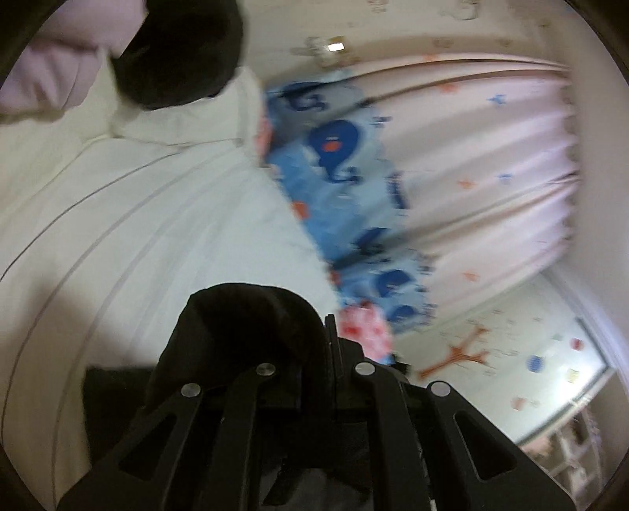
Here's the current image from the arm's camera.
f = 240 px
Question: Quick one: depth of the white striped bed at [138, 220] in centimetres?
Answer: Around 27.3 cm

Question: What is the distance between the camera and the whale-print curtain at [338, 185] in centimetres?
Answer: Around 89.1 cm

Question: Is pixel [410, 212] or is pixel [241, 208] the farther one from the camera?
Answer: Pixel [410, 212]

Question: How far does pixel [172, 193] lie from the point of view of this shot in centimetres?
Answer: Around 36.5 cm

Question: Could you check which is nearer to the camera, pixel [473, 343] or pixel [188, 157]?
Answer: Pixel [188, 157]

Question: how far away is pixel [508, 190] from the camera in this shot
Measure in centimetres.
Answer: Around 99.0 cm

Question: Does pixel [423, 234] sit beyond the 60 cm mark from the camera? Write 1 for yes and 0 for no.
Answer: 1

